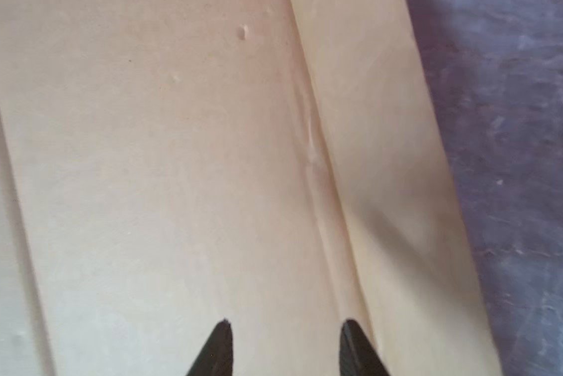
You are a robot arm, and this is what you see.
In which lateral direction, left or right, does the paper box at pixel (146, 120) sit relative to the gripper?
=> left
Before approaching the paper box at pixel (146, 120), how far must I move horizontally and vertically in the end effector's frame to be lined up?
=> left 6.8 centimetres; up 2.7 centimetres
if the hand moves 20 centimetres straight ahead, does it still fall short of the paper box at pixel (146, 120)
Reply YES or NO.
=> NO
